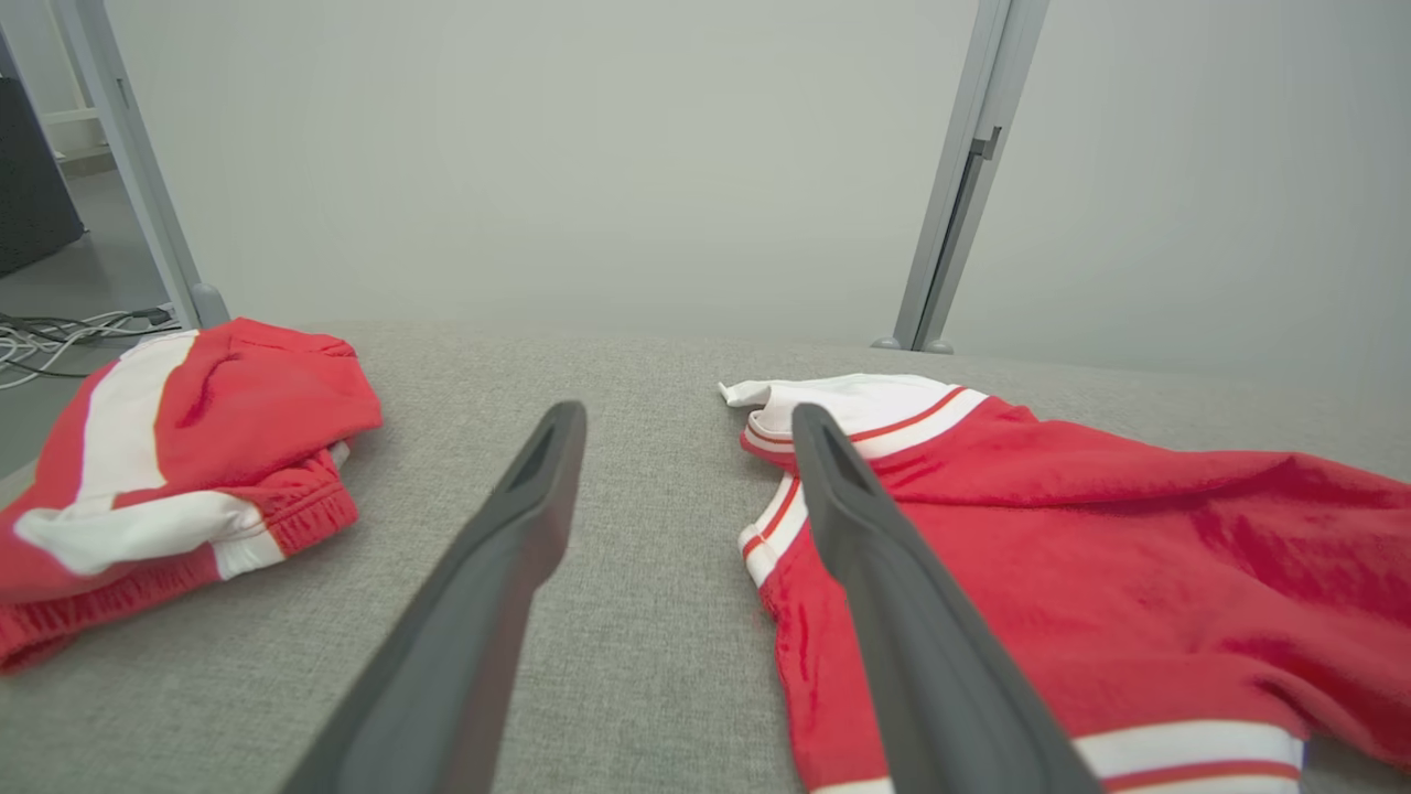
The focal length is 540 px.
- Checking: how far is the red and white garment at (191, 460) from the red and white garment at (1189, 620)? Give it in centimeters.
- 36.6 centimetres.
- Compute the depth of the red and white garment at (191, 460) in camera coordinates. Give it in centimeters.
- 20.0 centimetres.
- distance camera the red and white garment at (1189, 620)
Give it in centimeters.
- 17.4 centimetres.
